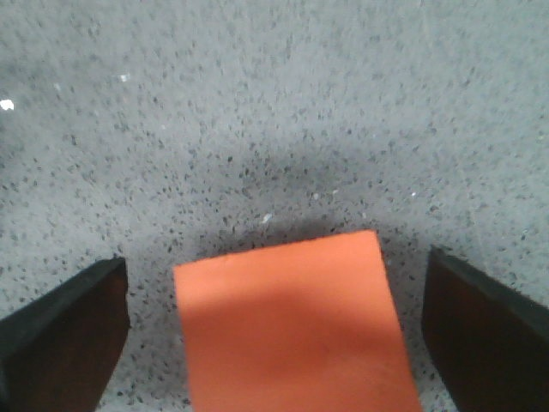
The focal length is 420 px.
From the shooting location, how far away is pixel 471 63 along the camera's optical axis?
0.221 m

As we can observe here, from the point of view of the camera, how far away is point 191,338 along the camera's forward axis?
0.106 metres

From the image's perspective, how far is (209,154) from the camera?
0.626 feet

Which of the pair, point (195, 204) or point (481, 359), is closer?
point (481, 359)

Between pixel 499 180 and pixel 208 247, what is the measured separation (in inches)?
5.48

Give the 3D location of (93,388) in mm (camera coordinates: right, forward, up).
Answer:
(-37, 87, -41)

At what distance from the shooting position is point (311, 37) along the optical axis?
0.711 feet

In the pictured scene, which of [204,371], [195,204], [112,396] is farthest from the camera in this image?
[195,204]

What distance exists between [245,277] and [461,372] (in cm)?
5.4

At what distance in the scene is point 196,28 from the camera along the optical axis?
0.212m

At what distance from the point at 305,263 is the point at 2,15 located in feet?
0.642

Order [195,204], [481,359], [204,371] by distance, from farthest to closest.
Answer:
[195,204], [204,371], [481,359]

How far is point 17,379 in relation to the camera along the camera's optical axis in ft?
0.209

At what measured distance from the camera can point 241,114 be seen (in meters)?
0.199

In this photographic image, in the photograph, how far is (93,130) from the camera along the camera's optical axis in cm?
18.9

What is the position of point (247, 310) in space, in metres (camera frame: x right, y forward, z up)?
(-0.007, 0.109, -0.032)

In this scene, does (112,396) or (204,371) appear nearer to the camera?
(204,371)

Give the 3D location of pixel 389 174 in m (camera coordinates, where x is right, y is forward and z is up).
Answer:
(0.053, 0.196, 0.006)

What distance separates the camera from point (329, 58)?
21.3cm

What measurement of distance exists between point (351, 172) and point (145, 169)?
93 millimetres

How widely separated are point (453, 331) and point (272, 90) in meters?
0.142

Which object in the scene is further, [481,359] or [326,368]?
[326,368]

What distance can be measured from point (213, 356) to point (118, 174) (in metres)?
0.106
